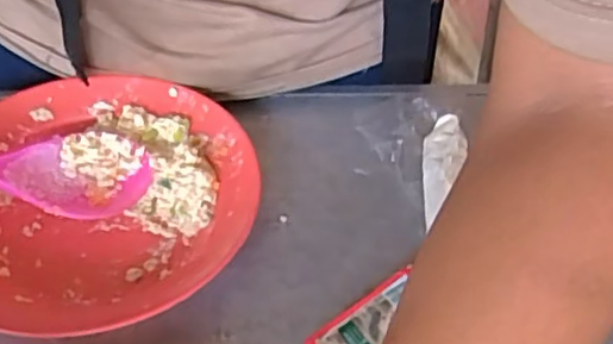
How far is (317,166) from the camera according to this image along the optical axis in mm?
517

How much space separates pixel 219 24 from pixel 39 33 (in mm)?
133

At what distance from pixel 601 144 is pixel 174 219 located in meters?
0.293

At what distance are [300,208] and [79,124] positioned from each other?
17.1cm

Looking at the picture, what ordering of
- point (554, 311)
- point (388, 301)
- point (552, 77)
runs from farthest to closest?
point (388, 301) > point (552, 77) > point (554, 311)

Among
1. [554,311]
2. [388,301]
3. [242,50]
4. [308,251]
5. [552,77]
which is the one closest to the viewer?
[554,311]

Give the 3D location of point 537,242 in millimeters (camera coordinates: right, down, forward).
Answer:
(76, 23, 249)

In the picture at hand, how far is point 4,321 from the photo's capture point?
0.408 metres

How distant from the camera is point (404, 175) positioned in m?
0.507

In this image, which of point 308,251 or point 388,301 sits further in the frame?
point 308,251

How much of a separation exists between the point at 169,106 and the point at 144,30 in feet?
0.183

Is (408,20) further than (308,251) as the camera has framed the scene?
Yes

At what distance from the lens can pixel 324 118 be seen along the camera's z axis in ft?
1.804

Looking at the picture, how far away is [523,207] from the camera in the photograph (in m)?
0.255

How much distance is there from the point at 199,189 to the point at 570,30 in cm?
27.3

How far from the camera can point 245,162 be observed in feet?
1.573

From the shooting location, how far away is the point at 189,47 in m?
0.516

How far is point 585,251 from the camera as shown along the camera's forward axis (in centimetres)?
24.7

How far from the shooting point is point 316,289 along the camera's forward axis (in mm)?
447

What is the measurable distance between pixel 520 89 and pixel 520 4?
0.111 ft

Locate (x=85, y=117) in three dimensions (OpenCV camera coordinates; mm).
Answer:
(-158, -39, 521)

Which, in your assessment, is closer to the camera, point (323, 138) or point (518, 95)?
point (518, 95)

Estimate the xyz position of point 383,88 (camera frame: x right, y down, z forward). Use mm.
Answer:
(59, -64, 567)
